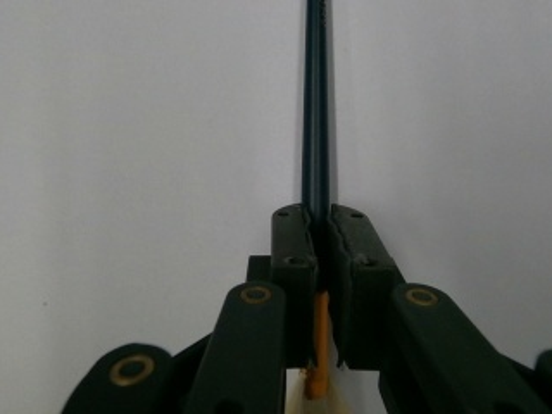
Let me know the depth of the pencil at (316, 104). Use centimetres. Digits only.
11.3

depth from camera for pixel (430, 47)
Use centimetres. Digits only.
11.4

Compute the depth of pixel (154, 111) in camera coordinates. Use centimetres. Digits only.
12.2

Estimate the distance that separates pixel (470, 285) and pixel (430, 47). Use centimetres. Digits only.
7.3

camera to pixel (528, 213) distance pls
Use centimetres. Digits only.
10.7

